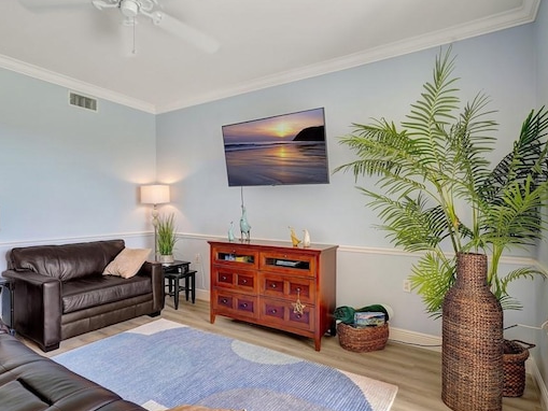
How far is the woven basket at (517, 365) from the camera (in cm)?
213.9
